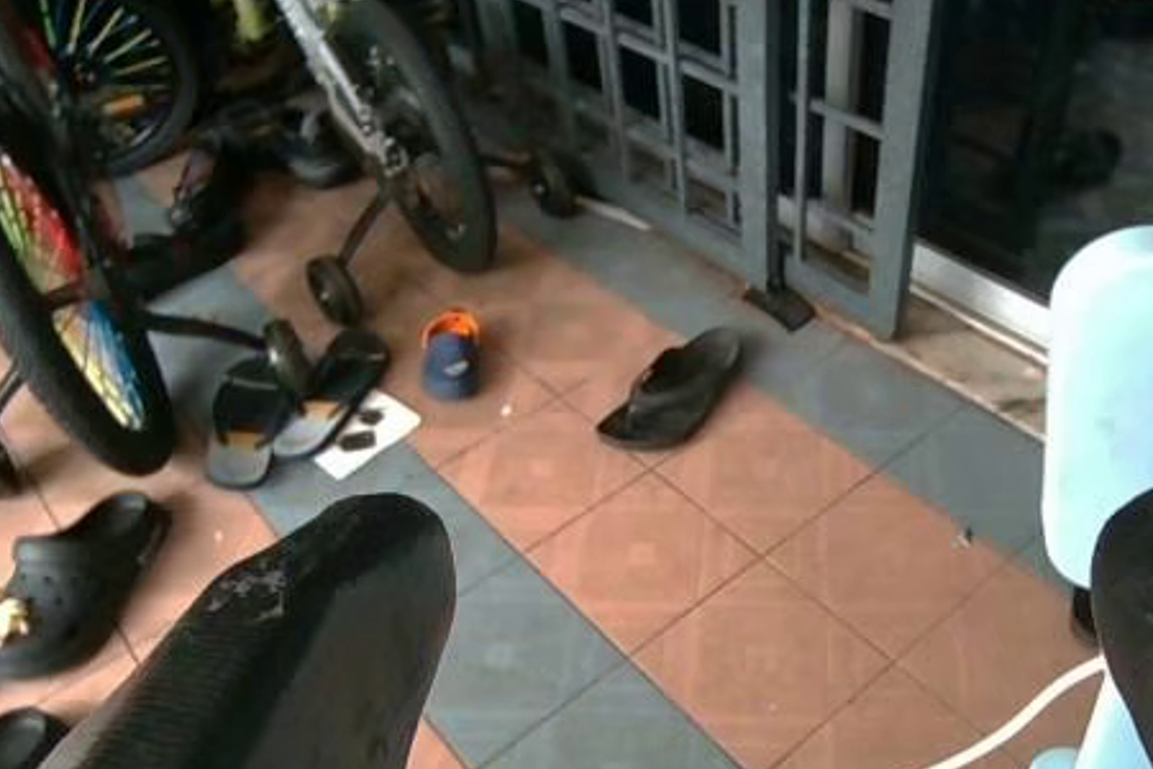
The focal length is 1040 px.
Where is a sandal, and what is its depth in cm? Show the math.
Location: (52, 616)
Opposite edges: (17, 677), (113, 496)
Span in pixels = sqrt((113 - 17)^2 + (677 - 496)^2) = 205 px
Real span: about 22.4 cm
Distance = focal length * real span / span in pixels = 1040 * 22.4 / 205 = 113.6 cm
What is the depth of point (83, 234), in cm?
114.6
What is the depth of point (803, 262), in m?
1.325
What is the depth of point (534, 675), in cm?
102.5
